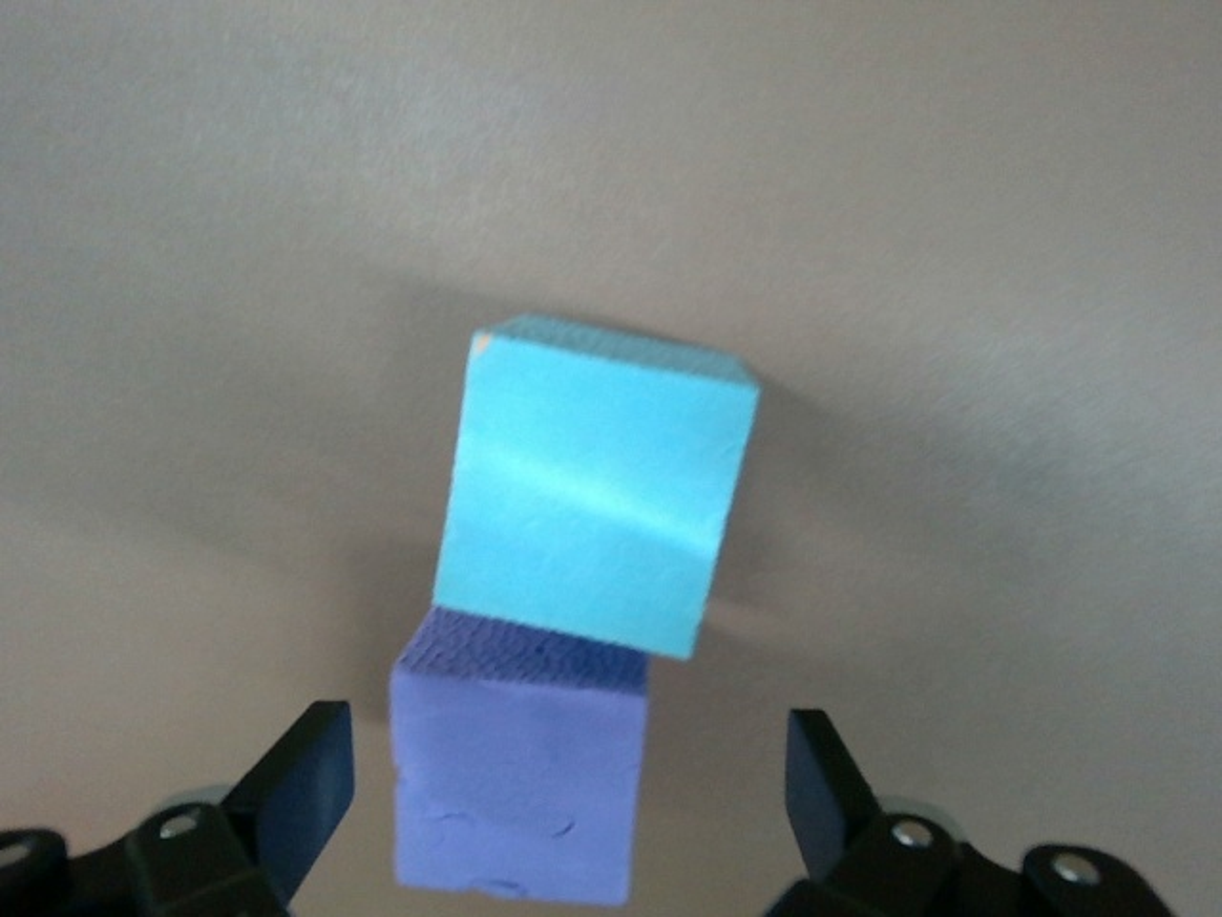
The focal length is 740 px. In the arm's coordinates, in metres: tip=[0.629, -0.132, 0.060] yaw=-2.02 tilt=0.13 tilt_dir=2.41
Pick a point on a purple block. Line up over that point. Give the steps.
Purple block: pixel (516, 784)
Where the gripper would land: (573, 730)
Gap right in the picture ≈ -0.014 m
Gap up in the picture ≈ -0.015 m
Picture right, in the arm's axes = (cos(yaw), sin(yaw)) = (cos(-2.02), sin(-2.02)) = (-0.434, -0.901)
Picture up, in the arm's axes = (-sin(yaw), cos(yaw)) = (0.901, -0.434)
Move = gap right · picture right + gap up · picture up = -0.014 · (-0.434, -0.901) + (-0.015) · (0.901, -0.434) = (-0.007, 0.019) m
New position = tip + move = (0.629, -0.132) + (-0.007, 0.019) = (0.622, -0.113) m
Distance to move = √((-0.007)² + 0.019²) = 0.02025 m
Lined up to begin with (within 0.02 m)? 0.02025 ≥ 0.02, so no
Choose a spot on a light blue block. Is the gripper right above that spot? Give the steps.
Light blue block: pixel (594, 488)
Where the gripper would land: (573, 730)
Gap right in the picture ≈ 0.006 m
Gap up in the picture ≈ 0.059 m
Picture right, in the arm's axes = (cos(yaw), sin(yaw)) = (cos(-2.02), sin(-2.02)) = (-0.434, -0.901)
Picture up, in the arm's axes = (-sin(yaw), cos(yaw)) = (0.901, -0.434)
Move = gap right · picture right + gap up · picture up = 0.006 · (-0.434, -0.901) + 0.059 · (0.901, -0.434) = (0.051, -0.031) m
New position = tip + move = (0.629, -0.132) + (0.051, -0.031) = (0.680, -0.163) m
Distance to move = √(0.051² + (-0.031)²) = 0.060 m
Lined up (within 0.02 m)? 0.060 ≥ 0.02, so no
